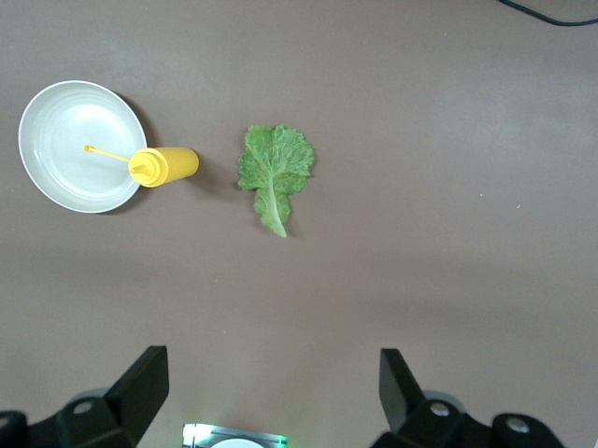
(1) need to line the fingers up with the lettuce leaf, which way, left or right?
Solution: left
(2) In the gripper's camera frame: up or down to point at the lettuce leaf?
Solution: up
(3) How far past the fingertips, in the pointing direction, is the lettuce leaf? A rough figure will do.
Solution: 41 cm
